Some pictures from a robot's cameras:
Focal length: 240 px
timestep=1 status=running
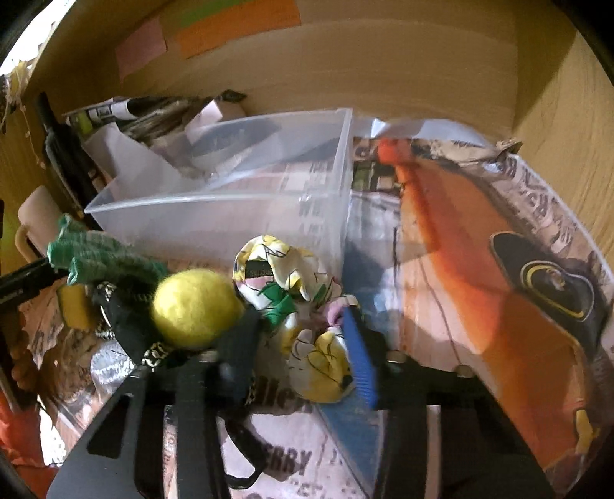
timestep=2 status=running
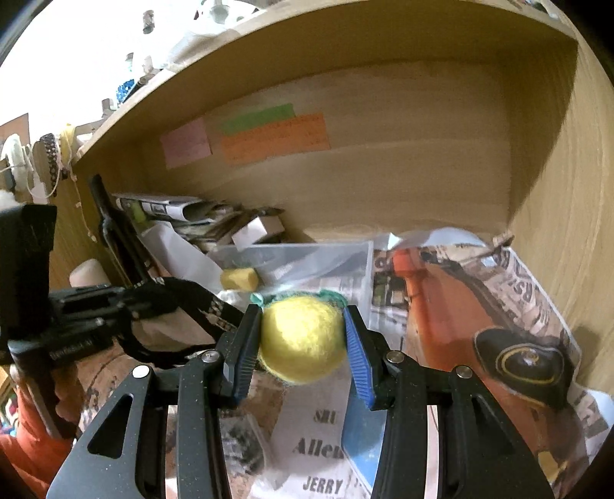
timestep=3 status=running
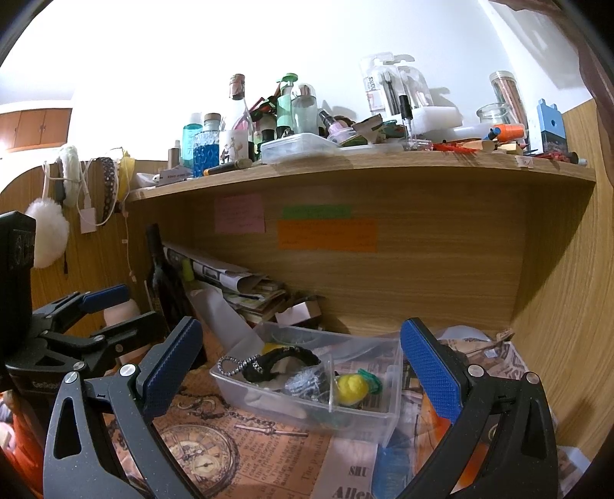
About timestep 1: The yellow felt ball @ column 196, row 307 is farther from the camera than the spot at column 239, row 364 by 28 millimeters.
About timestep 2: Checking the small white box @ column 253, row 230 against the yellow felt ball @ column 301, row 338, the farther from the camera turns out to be the small white box.
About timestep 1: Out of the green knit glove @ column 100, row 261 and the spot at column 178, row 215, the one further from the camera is the spot at column 178, row 215.
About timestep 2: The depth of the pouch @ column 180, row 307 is 148 millimeters.
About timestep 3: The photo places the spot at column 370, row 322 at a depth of 471 millimeters.
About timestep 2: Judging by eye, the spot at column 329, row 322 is 109 millimeters from the camera.
